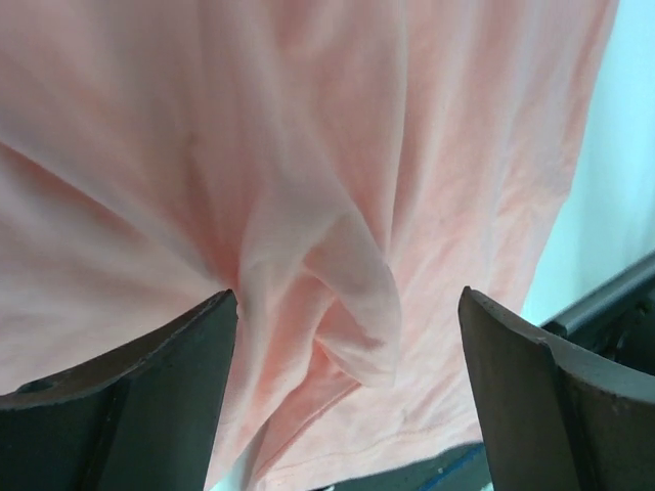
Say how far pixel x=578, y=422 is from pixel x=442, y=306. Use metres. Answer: Roughly 0.173 metres.
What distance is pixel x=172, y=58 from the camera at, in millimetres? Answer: Roughly 137 millimetres.
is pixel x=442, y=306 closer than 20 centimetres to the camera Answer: No.
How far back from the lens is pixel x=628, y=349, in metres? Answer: Roughly 0.331 metres.
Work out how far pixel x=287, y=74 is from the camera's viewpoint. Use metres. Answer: Roughly 0.155 metres.
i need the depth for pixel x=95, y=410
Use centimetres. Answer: Roughly 6.9 centimetres.
